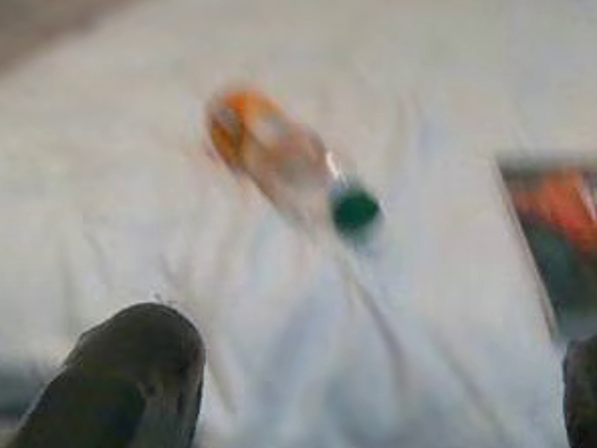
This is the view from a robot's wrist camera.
Let me know the depth of the bottle at column 285, row 158.
a: 59.5 cm
b: 36.6 cm
a
What's the range from the camera to the surface at column 571, row 390?
a: 9.9 cm
b: 5.4 cm
c: 18.0 cm
a
Need to know the nearer one: the surface at column 408, row 404 or the surface at column 343, row 57.
a: the surface at column 343, row 57
b: the surface at column 408, row 404
b
Tell me the distance from the viewpoint to the surface at column 573, row 374.
a: 9.8 cm
b: 19.4 cm
c: 38.7 cm
a
Distance of the surface at column 5, row 21 from the lens?
a: 308.4 cm
b: 92.4 cm
c: 563.5 cm
d: 168.8 cm
b
